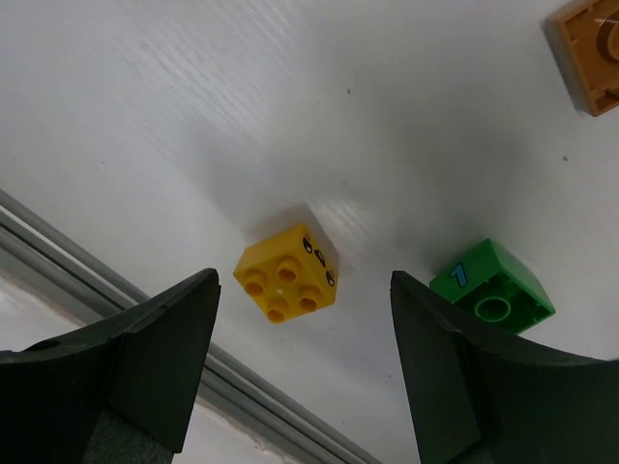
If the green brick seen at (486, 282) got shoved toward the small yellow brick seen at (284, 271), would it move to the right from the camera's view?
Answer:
No
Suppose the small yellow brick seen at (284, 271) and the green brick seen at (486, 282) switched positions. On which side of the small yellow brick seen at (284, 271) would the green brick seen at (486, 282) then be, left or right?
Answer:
Left
